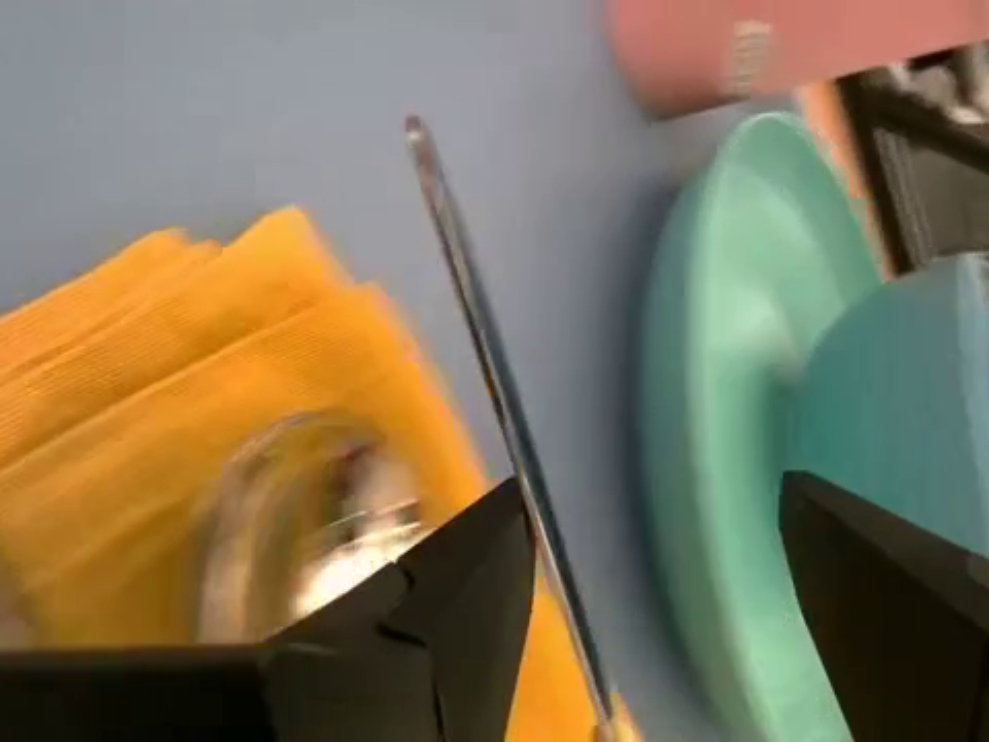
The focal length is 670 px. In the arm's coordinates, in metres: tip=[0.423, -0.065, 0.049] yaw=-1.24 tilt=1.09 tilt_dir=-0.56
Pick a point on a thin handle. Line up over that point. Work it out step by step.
Thin handle: pixel (503, 394)
Spot straight below the gripper: (430, 504)
Error right in the image ≈ 0.020 m
Error up in the image ≈ 0.027 m
Image right, in the arm's axes = (cos(yaw), sin(yaw)) = (cos(-1.24), sin(-1.24)) = (0.325, -0.946)
Image up, in the arm's axes = (-sin(yaw), cos(yaw)) = (0.946, 0.325)
Move = error right × image right + error up × image up = 0.020 × (0.325, -0.946) + 0.027 × (0.946, 0.325) = (0.032, -0.010) m
New position = tip + move = (0.423, -0.065) + (0.032, -0.010) = (0.455, -0.075) m
Length of the move = √(0.032² + (-0.010)²) = 0.034 m
Lined up before moving (within 0.02 m)? 0.034 ≥ 0.02, so no
